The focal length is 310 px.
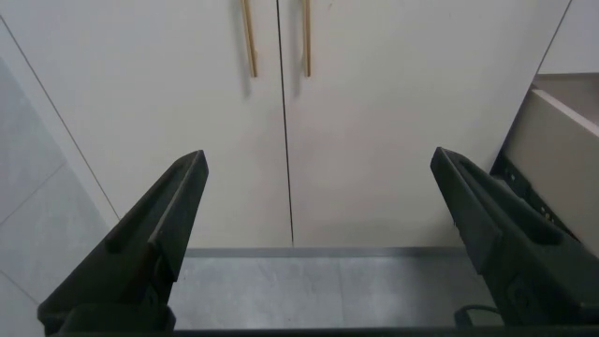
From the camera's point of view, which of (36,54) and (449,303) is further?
(449,303)

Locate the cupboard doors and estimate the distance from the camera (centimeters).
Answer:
[375,111], 53.1 centimeters

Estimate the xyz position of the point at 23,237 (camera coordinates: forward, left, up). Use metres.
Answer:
(0.493, 0.454, -0.107)

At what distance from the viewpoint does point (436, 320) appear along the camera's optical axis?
2.399 ft

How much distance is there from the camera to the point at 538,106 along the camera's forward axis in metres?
0.500

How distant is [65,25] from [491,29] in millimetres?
628

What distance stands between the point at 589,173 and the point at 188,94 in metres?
0.615

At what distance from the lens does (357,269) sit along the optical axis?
0.840m

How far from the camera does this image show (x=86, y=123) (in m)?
0.533

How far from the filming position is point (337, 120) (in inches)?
21.33

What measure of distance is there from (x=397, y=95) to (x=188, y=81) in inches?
13.74

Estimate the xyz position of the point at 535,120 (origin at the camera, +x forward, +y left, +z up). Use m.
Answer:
(0.507, -0.408, 0.090)

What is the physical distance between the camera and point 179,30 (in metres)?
0.440

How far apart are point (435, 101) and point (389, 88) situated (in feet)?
0.288

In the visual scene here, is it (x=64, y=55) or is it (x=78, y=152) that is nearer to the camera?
(x=64, y=55)

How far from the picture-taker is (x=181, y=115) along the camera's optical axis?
52.9 cm

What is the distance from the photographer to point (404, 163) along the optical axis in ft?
1.983

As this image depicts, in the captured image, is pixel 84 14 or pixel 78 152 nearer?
pixel 84 14
